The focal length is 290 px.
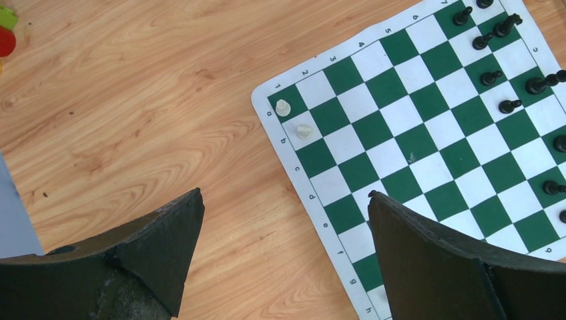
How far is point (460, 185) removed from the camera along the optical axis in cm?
33.0

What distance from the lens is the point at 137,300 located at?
8.4 cm

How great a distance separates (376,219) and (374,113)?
0.754 ft

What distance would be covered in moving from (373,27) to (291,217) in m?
0.248

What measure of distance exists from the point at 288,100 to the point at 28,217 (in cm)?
37.6

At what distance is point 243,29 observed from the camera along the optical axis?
14.08 inches

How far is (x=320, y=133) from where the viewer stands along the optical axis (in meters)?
0.345

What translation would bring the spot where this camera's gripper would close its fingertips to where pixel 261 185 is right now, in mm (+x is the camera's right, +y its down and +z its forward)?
(-31, 10, 199)

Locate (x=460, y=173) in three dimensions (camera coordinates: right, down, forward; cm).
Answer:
(19.9, 1.3, 33.1)

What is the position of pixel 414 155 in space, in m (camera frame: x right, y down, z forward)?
(0.147, -0.008, 0.336)

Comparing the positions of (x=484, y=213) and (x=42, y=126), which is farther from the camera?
(x=42, y=126)

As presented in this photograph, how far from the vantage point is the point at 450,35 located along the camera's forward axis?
338 millimetres

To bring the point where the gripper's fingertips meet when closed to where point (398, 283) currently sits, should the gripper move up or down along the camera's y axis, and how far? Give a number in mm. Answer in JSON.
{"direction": "down", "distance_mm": 29}

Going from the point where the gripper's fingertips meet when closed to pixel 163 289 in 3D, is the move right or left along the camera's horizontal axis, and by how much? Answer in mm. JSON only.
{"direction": "left", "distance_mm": 43}

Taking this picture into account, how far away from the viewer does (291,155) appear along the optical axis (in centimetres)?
34.7

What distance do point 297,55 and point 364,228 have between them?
0.729ft

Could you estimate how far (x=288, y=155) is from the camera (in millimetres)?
347

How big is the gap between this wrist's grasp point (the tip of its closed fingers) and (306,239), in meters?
0.208

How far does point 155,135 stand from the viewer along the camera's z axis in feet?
1.183

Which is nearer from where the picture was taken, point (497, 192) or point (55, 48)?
point (497, 192)

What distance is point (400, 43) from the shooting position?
0.342 meters

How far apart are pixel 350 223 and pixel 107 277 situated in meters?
0.296

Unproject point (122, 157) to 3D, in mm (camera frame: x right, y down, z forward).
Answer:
(-210, -7, 363)

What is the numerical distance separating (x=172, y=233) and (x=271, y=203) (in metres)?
0.240
